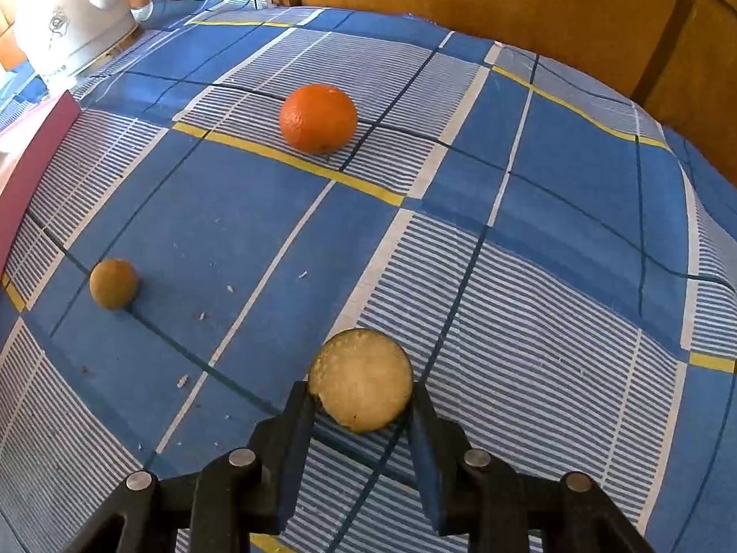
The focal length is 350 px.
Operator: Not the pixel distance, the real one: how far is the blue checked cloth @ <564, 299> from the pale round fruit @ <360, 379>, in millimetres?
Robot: 100 mm
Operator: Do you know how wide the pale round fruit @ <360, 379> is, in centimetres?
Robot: 3.4 cm
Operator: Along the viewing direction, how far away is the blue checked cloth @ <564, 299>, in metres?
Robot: 0.136 m
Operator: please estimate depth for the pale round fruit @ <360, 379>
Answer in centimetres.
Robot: 10.4 cm
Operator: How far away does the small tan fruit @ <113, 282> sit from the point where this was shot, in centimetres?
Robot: 12.4 cm
